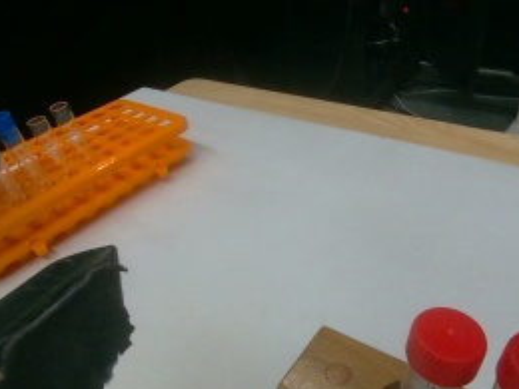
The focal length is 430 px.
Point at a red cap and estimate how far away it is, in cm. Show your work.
Position in the image: (446, 342)
Endpoints: (434, 381), (458, 311)
Span in the image = √((458 - 434)² + (381 - 311)²) = 74 px
Physical span ≈ 2.1 cm
Depth = focal length × physical span / span in the image = 430 × 2.1 / 74 = 12.2 cm
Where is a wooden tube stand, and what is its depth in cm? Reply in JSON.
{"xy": [338, 386], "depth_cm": 16.1}
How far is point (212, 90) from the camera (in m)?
0.669
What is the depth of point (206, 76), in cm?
167.5
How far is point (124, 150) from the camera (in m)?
0.406
